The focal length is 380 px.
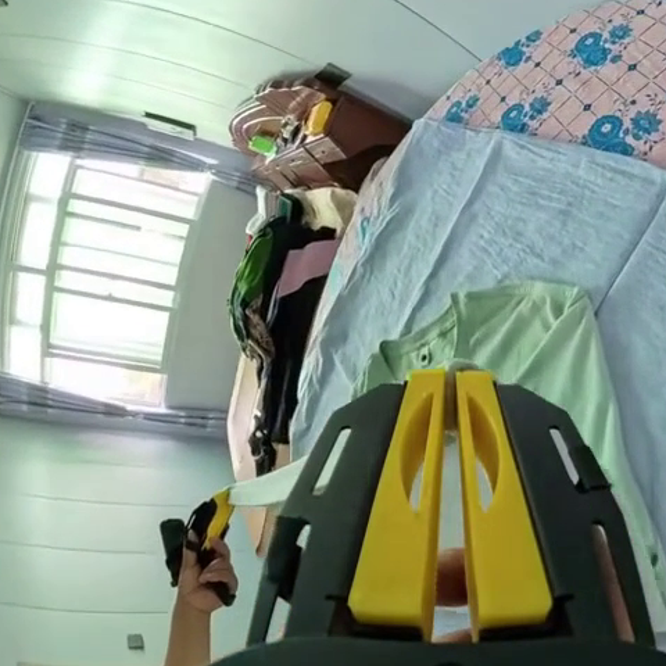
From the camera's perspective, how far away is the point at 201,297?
11.802 feet

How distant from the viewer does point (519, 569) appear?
0.053m

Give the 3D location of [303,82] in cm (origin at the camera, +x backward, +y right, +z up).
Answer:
(-116.6, -14.9, 81.4)

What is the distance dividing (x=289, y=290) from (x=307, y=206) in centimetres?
39.5

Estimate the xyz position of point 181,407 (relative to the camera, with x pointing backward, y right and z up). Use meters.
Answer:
(-4.007, -1.639, -0.718)

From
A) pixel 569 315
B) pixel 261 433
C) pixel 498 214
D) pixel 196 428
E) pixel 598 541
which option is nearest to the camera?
pixel 598 541

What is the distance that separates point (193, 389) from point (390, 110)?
3.442 m

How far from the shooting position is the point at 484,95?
0.524 metres

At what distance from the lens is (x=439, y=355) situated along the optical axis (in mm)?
483

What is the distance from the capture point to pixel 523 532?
5.9 cm

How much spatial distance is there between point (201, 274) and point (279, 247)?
2.071m

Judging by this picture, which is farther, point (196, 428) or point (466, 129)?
point (196, 428)

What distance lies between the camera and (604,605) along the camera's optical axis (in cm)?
4.1

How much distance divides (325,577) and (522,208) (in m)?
0.446

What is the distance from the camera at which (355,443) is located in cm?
8.9

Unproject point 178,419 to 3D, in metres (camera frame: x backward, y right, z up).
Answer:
(-4.007, -1.685, -0.848)

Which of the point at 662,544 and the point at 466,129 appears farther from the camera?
the point at 466,129

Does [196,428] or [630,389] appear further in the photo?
[196,428]

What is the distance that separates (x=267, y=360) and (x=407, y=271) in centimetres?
142.4

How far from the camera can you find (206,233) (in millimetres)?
3354

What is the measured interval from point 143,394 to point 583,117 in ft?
14.032

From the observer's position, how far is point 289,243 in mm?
1674

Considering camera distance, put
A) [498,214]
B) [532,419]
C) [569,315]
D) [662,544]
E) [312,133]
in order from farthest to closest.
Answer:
[312,133] → [498,214] → [569,315] → [662,544] → [532,419]
